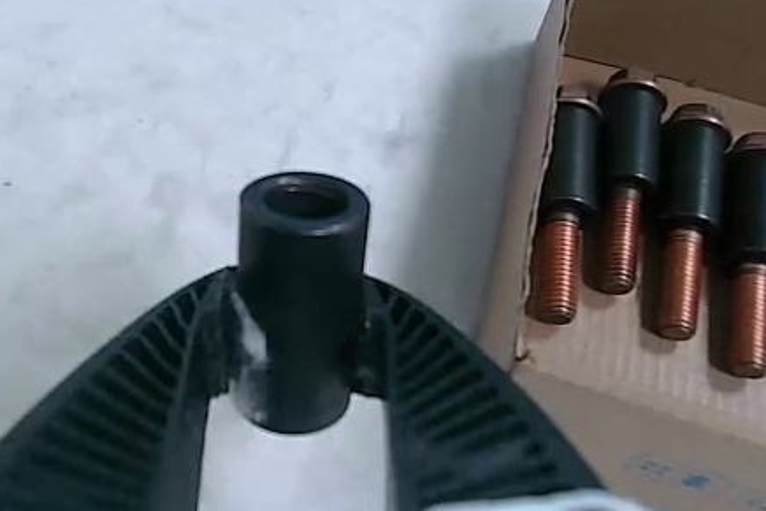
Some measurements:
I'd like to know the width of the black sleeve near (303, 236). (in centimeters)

Approximately 2.1 cm.

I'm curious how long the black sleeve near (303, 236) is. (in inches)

Approximately 1.7 in.

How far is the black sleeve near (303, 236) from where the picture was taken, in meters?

Estimated at 0.115 m.

